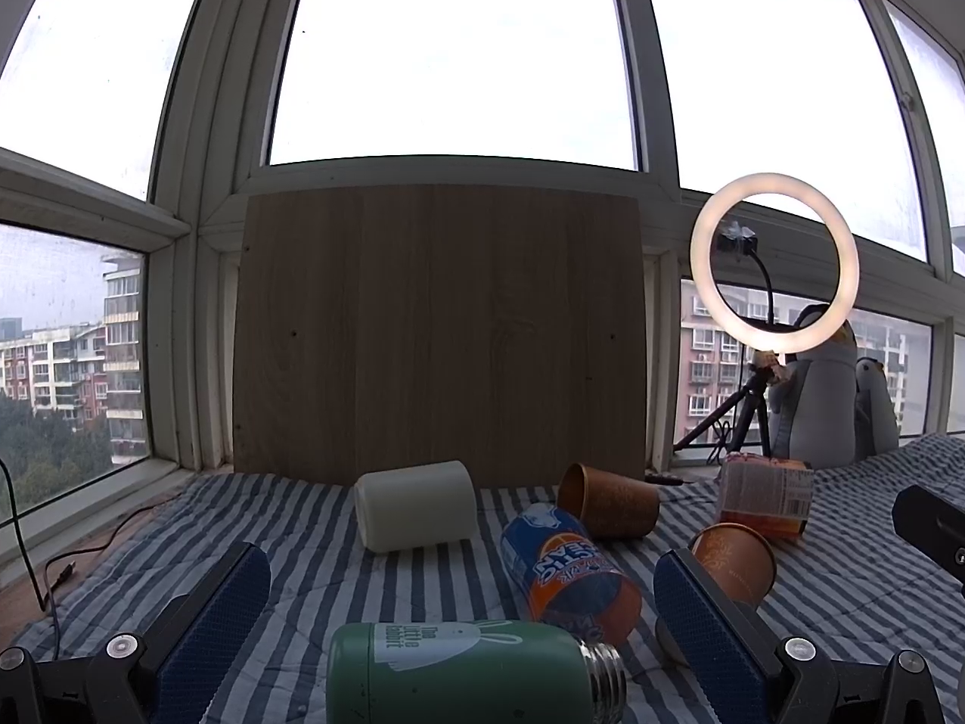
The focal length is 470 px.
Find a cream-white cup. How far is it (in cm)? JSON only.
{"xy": [416, 506], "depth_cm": 39.0}
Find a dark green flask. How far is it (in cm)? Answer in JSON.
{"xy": [461, 703], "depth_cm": 14.9}
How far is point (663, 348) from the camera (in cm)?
65.6
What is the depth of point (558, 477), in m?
0.588
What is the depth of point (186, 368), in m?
0.606
